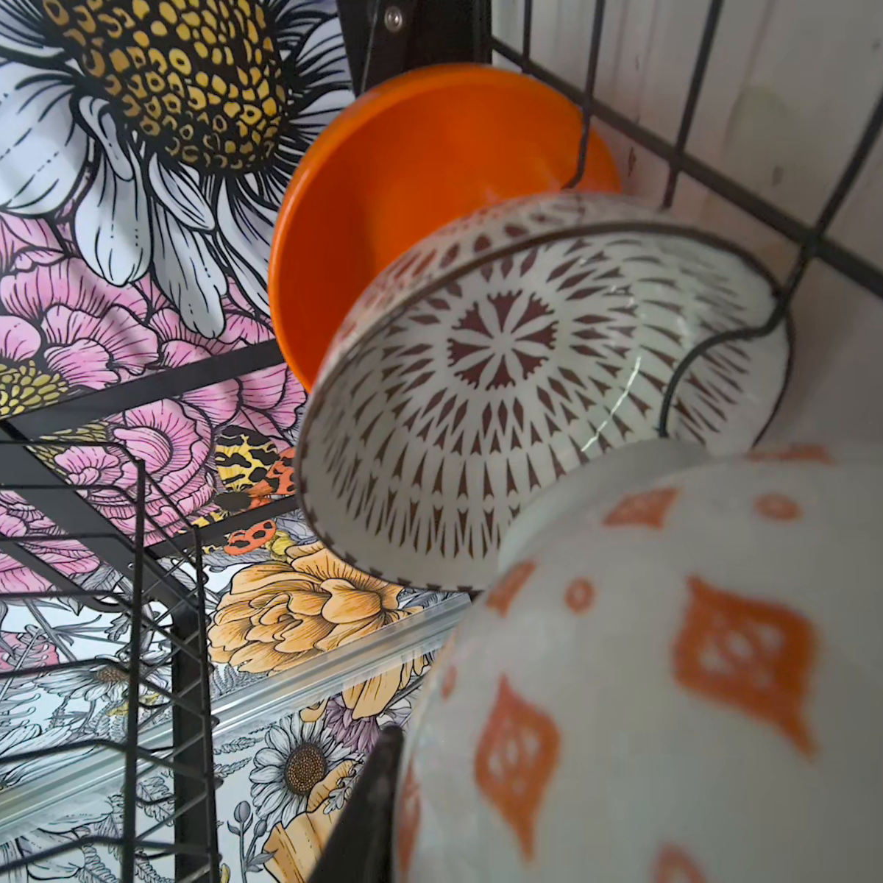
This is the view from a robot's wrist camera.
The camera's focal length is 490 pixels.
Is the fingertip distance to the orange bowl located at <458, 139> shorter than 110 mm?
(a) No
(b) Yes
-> (a)
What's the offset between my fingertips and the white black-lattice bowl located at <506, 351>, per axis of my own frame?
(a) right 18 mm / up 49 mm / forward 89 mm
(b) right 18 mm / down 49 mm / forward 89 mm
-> (a)
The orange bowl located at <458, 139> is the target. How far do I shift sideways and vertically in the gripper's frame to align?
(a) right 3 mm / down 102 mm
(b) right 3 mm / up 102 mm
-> (b)
